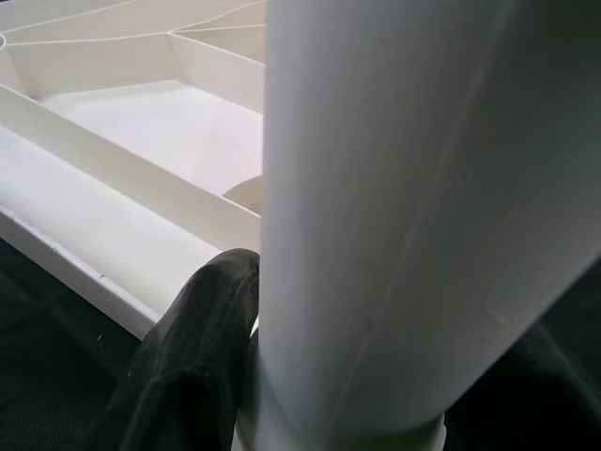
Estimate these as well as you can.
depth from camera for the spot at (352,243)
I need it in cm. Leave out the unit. 5.3
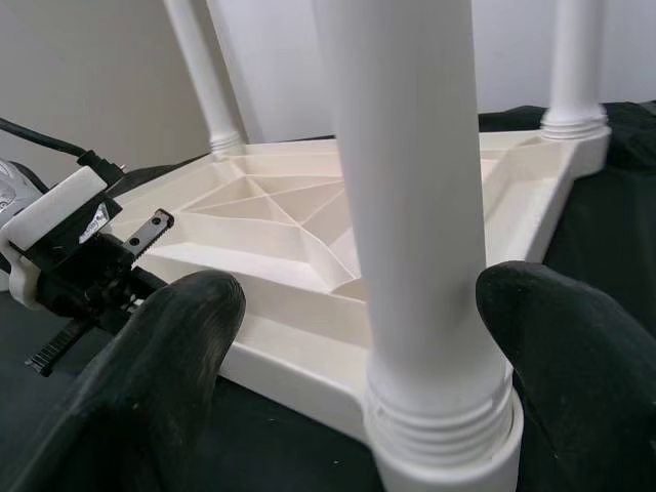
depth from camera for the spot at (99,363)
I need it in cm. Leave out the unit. 6.2
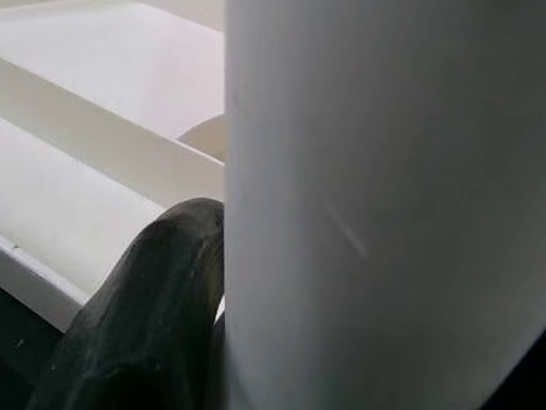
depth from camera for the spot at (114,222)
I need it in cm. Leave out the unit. 15.3
